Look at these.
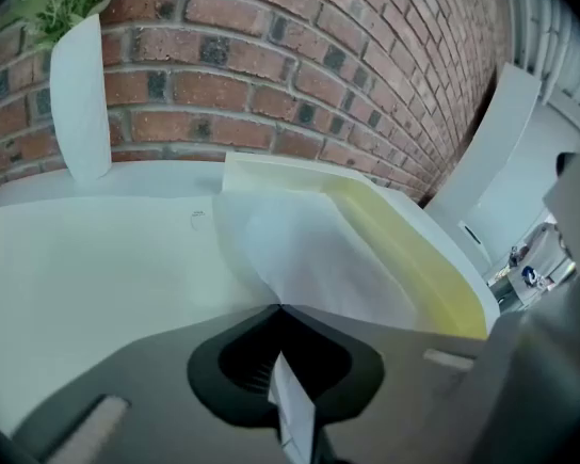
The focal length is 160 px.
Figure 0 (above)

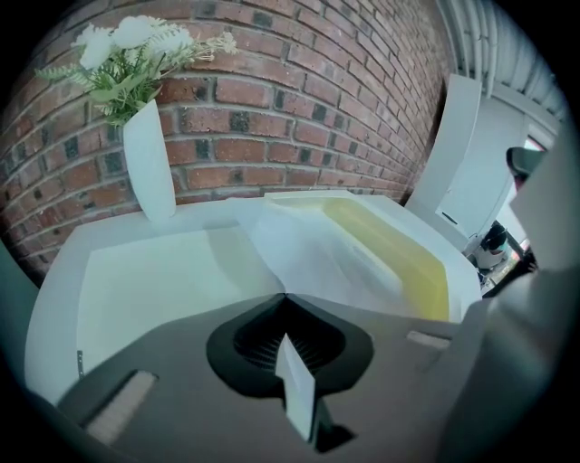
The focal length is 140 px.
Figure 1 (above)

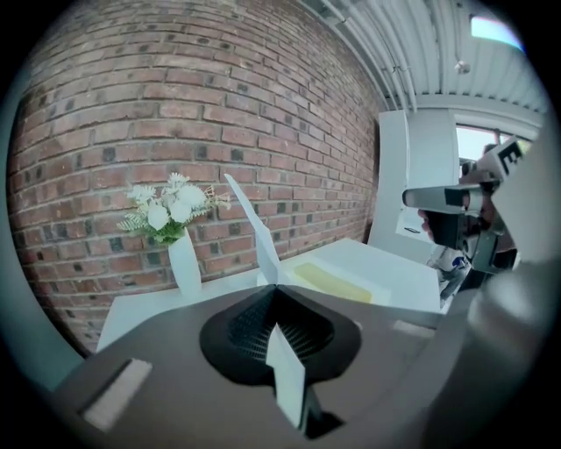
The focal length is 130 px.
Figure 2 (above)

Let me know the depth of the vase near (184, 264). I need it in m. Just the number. 0.294
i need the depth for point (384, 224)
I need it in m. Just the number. 1.095
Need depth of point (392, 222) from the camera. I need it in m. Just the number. 1.031
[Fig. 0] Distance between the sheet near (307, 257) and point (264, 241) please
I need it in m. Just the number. 0.047
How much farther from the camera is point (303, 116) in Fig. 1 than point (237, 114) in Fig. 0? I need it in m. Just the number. 0.055
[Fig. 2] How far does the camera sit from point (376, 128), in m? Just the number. 1.060
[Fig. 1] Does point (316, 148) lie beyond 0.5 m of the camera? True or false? false
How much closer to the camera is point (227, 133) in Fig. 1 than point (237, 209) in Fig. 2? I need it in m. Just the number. 0.192
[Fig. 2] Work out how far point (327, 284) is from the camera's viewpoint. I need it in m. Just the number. 0.391
